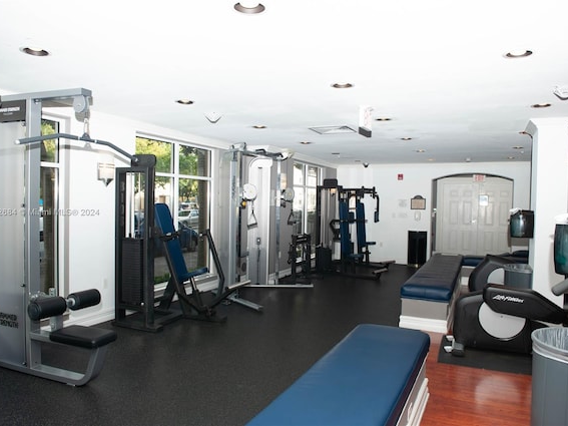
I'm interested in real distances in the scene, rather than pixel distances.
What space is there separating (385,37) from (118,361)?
10.5ft

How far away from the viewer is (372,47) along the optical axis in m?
2.48

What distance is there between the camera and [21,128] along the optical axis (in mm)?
3246

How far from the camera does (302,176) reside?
882cm

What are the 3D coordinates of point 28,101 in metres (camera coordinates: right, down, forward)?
(-1.86, -0.81, 3.15)

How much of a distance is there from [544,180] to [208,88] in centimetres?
346

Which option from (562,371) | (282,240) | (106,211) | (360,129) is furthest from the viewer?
(282,240)

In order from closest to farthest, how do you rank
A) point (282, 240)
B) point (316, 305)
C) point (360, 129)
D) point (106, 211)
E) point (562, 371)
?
point (562, 371) < point (360, 129) < point (106, 211) < point (316, 305) < point (282, 240)

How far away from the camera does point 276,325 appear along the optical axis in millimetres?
4662

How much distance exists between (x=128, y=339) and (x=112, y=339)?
1030 millimetres

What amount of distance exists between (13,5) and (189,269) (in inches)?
183

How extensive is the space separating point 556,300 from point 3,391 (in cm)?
490

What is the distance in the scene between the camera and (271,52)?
2.60 m

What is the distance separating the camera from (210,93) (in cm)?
365

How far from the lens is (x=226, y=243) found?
6.38 m

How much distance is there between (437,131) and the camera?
17.2 ft

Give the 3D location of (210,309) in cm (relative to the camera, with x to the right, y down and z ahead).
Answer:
(-81, 107, 478)

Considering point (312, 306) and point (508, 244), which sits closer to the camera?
point (312, 306)

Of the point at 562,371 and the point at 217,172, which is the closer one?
the point at 562,371

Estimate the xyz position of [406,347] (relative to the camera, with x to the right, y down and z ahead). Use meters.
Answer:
(0.74, 0.82, 2.58)

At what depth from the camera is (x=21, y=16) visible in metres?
2.17

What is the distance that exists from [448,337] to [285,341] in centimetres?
156

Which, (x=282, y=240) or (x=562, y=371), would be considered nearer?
(x=562, y=371)
